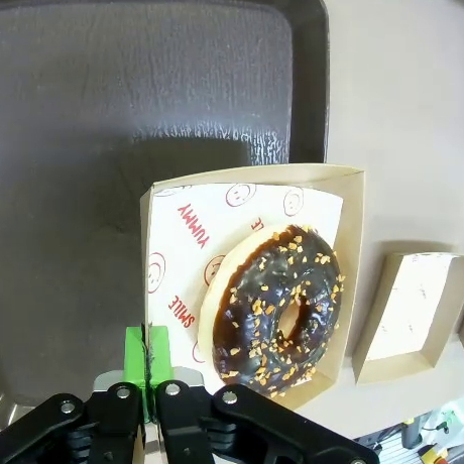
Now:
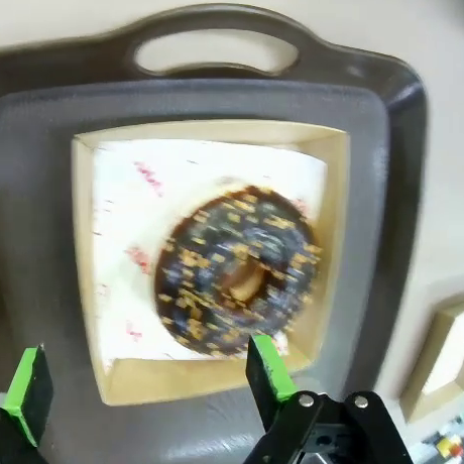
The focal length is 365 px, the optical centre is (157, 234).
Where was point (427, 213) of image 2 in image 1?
[357, 134]
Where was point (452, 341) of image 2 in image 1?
[413, 299]
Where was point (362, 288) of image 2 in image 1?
hidden
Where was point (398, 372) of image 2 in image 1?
hidden
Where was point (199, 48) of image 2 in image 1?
out of view
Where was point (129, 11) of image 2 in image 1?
out of view
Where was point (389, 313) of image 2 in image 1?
hidden
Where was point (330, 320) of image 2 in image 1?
hidden
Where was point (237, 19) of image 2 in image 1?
out of view
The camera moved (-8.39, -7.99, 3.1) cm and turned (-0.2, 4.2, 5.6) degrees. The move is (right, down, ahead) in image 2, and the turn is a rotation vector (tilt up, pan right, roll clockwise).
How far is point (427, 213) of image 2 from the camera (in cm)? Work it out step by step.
Match in image 1: (357, 134)
Lens distortion: too large to triangulate
Depth by eye ~ 24.0 cm
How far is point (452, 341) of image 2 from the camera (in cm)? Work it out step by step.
Match in image 1: (413, 299)
Lens distortion: too large to triangulate
Depth by eye ~ 30.8 cm
